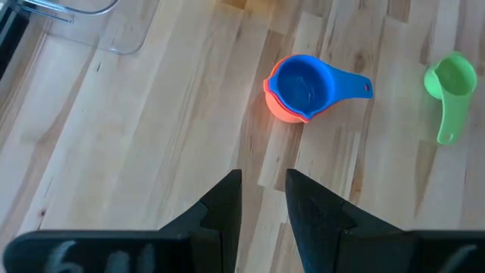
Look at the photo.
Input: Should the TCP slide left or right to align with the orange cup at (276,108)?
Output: Hmm, right.
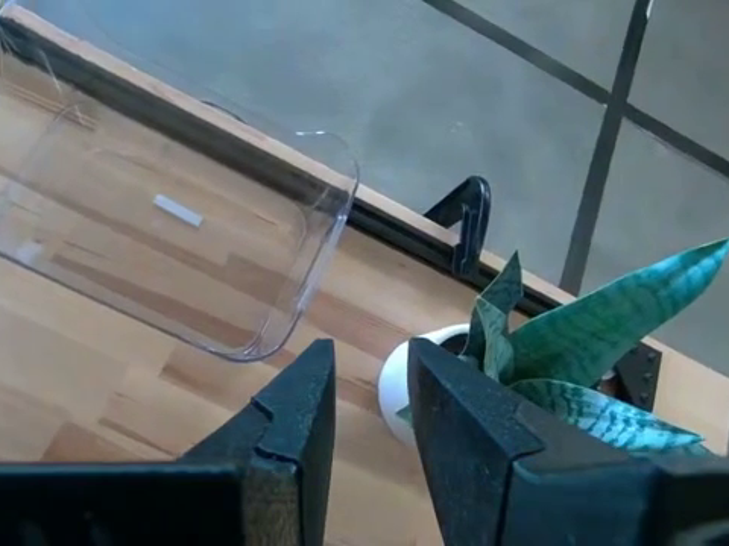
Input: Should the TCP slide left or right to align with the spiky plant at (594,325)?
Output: Hmm, right.
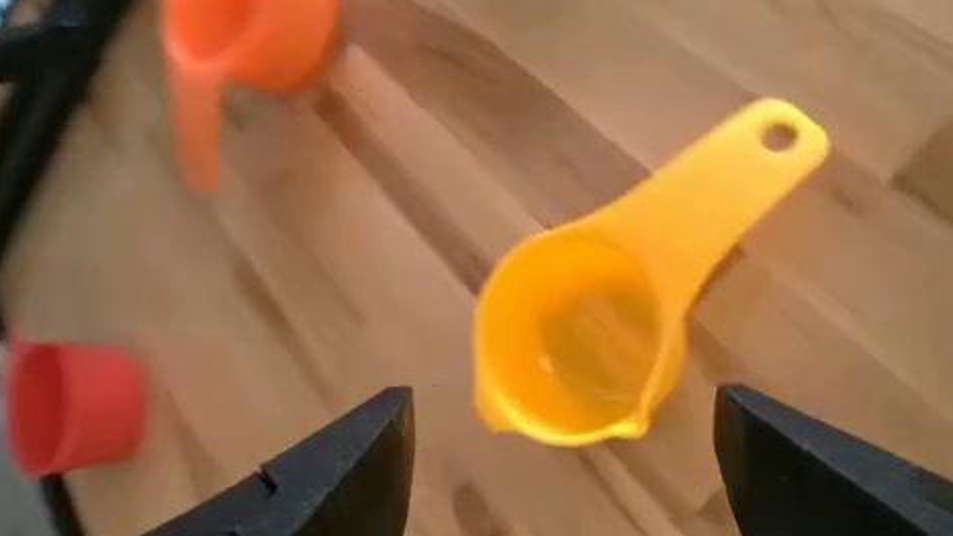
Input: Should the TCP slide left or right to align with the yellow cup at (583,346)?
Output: Hmm, right.
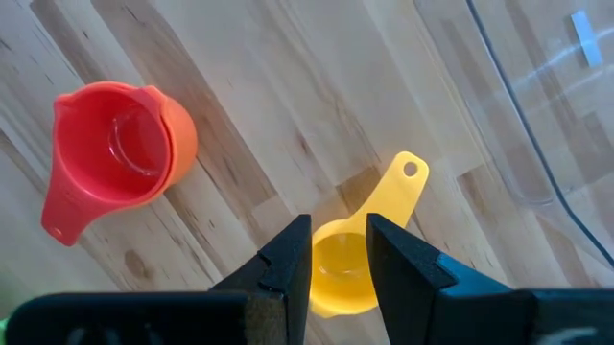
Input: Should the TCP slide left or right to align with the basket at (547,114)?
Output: Hmm, right.
